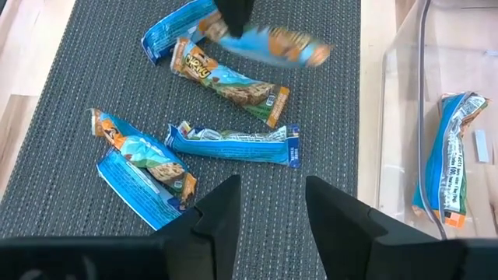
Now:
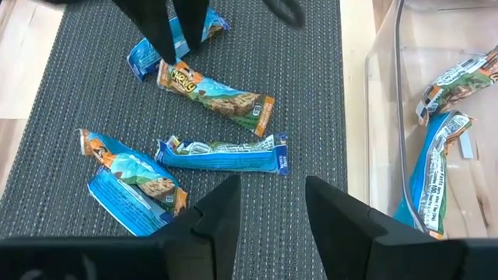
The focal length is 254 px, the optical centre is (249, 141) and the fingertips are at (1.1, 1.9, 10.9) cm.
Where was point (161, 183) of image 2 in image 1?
[171, 168]
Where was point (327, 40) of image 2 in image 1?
[345, 34]
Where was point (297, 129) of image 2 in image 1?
[310, 122]
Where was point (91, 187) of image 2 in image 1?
[100, 168]
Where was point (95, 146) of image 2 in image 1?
[106, 127]
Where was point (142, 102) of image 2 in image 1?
[154, 85]
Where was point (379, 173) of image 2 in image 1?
[389, 174]
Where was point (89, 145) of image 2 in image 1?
[101, 126]
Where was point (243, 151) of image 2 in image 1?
[255, 140]
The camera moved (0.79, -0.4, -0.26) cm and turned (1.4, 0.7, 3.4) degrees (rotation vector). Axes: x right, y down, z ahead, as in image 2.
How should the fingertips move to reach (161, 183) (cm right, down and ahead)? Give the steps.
Same point in image 1: (171, 168)
Lens distortion: small
Without the rotation = (171, 168) rotated by (-1.4, -0.7, -3.4) degrees = (169, 179)
Disparity in x = 169 − 161 = 8 px, too small to triangulate
Depth by eye ≈ 22.9 cm
Right of the camera = (x − centre x) × depth / focal length = (161 − 249) × 22.9 / 254 = -7.9 cm
Down from the camera = (y − centre y) × depth / focal length = (183 − 141) × 22.9 / 254 = 3.8 cm
Offset = (right, down, depth) − fingertips = (-7.9, 3.8, 22.9) − (1.1, 1.9, 10.9) = (-9.0, 1.9, 12.0) cm
Is that point where the fingertips would close? no
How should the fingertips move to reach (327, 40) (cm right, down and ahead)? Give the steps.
Same point in image 1: (345, 34)
Lens distortion: small
Without the rotation = (345, 34) rotated by (-1.4, -0.7, -3.4) degrees = (334, 36)
Disparity in x = 334 − 327 = 7 px, too small to triangulate
Depth by eye ≈ 30.0 cm
Right of the camera = (x − centre x) × depth / focal length = (327 − 249) × 30.0 / 254 = 9.2 cm
Down from the camera = (y − centre y) × depth / focal length = (40 − 141) × 30.0 / 254 = -11.9 cm
Offset = (right, down, depth) − fingertips = (9.2, -11.9, 30.0) − (1.1, 1.9, 10.9) = (8.1, -13.8, 19.1) cm
Is that point where the fingertips would close? no
